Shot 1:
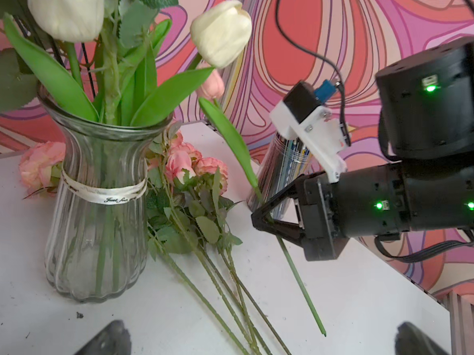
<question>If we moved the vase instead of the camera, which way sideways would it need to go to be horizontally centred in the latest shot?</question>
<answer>right</answer>
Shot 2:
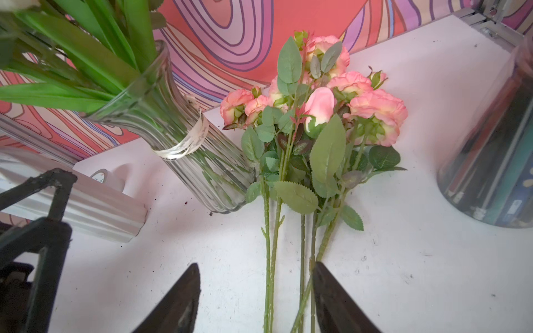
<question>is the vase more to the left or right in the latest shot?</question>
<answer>left</answer>
